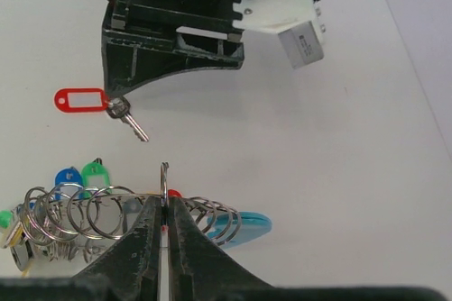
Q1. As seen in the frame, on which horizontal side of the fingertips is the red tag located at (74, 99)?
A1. Left

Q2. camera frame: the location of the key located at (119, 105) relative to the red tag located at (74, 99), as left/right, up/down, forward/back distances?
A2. Right by 3.8 cm, down by 0.3 cm and forward by 1.5 cm

